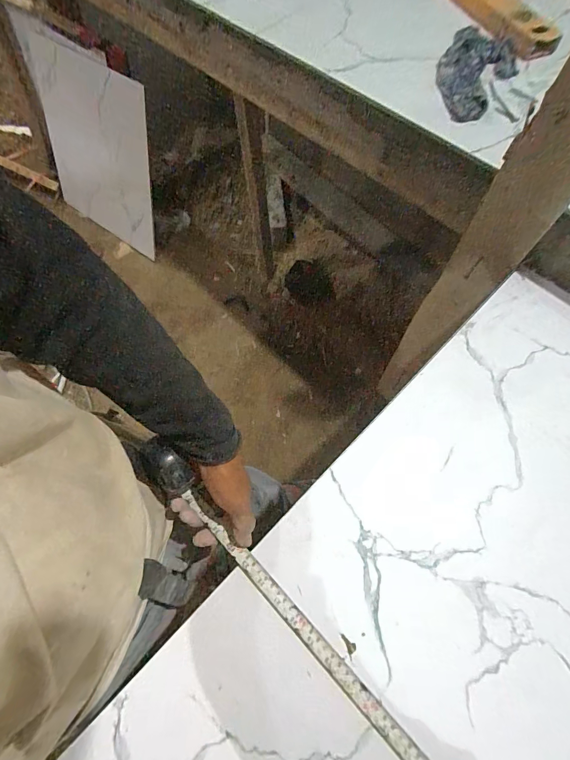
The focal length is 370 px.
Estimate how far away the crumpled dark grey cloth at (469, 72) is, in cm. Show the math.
Endpoints: (506, 42), (448, 113)
Actual size ≈ 14.2 cm
Apparent size = √((506 - 448)² + (113 - 42)²) = 92 px
Distance from the camera = focal length × actual size / apparent size = 370 × 14.2 / 92 = 57.1 cm
